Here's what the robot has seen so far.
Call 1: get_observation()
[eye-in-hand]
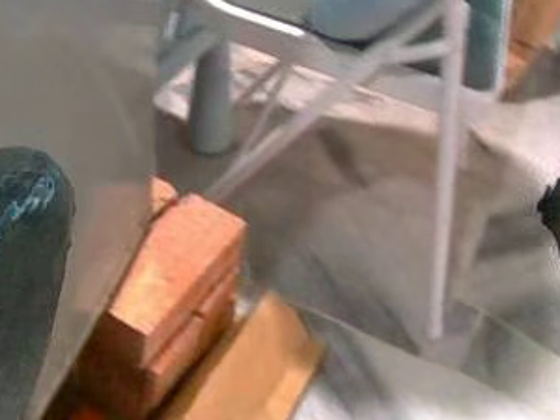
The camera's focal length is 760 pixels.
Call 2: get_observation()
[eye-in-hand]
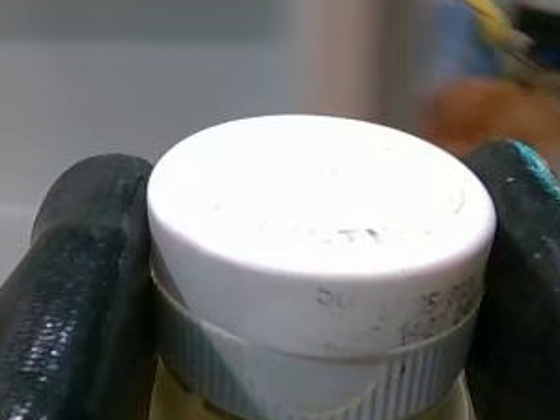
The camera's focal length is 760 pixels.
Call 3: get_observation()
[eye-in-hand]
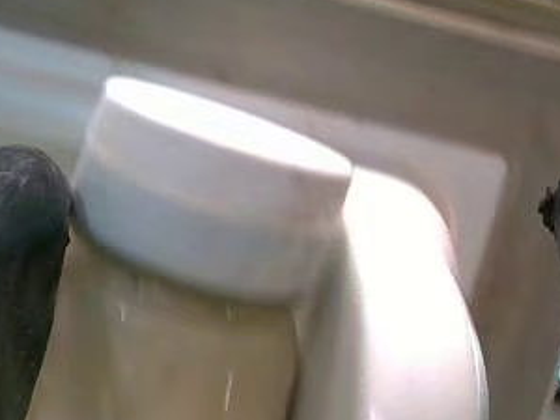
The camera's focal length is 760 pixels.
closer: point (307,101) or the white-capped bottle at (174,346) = white-capped bottle at (174,346)
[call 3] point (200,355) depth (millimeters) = 96
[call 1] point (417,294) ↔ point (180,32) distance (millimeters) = 508
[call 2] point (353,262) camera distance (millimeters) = 69
